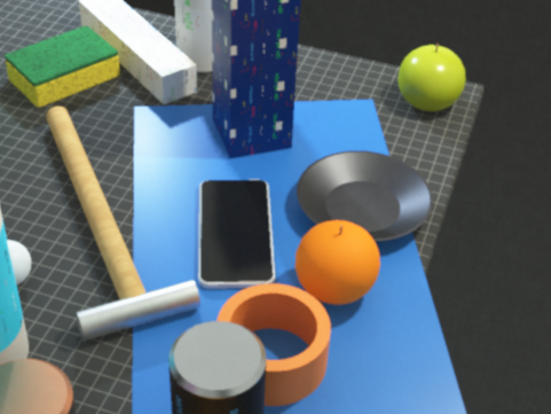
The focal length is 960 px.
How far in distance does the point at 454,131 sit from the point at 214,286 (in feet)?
1.226

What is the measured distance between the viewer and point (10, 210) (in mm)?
1000

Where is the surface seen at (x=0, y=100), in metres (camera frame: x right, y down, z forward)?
(-0.324, -0.126, 1.139)

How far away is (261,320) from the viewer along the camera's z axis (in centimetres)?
88.5

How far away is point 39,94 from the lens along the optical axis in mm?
1119

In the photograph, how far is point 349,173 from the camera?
1.049m

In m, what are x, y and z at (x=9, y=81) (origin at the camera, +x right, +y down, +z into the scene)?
(-0.321, -0.151, 1.167)

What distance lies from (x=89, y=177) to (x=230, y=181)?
14.8 centimetres

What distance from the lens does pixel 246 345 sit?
0.736 meters

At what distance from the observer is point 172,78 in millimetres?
1128

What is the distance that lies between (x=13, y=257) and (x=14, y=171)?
0.583 feet

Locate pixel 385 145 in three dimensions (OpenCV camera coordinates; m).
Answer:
(0.126, -0.071, 1.102)

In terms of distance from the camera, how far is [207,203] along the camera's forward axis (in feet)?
3.299

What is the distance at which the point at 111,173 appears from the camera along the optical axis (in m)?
1.049

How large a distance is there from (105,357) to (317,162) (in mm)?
323

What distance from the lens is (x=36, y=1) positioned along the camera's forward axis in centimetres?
130.6
